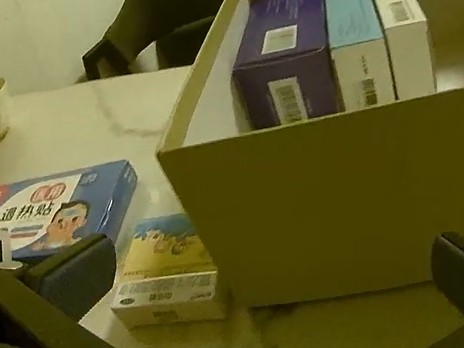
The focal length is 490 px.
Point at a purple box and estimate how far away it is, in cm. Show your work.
Position in the image: (281, 70)
Edge pixels: (234, 64), (329, 52)
Size in pixels = √((329 - 234)² + (64 - 52)²) = 96 px
True size ≈ 6.6 cm
Depth = focal length × true size / size in pixels = 490 × 6.6 / 96 = 33.7 cm
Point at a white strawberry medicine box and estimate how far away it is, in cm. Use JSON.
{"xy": [401, 16], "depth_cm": 33.7}
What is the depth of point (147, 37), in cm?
125.2
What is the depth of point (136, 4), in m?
1.19
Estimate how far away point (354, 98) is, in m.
0.35
